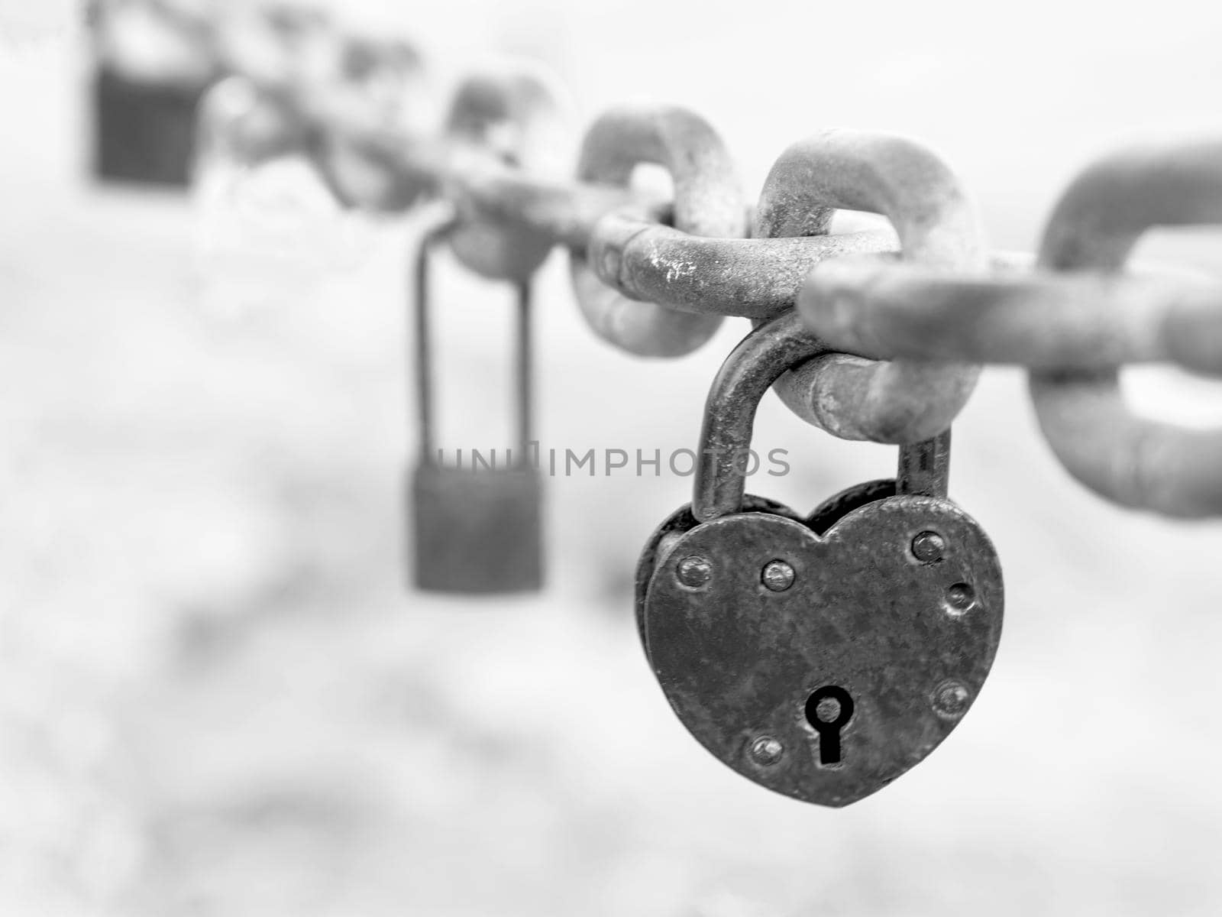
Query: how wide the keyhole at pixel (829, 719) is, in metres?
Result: 0.007 m
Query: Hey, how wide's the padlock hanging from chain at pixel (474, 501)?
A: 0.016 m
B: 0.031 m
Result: B
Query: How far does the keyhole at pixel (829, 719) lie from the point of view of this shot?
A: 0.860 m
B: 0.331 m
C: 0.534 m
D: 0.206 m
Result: B
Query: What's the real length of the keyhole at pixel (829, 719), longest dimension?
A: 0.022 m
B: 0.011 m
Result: B
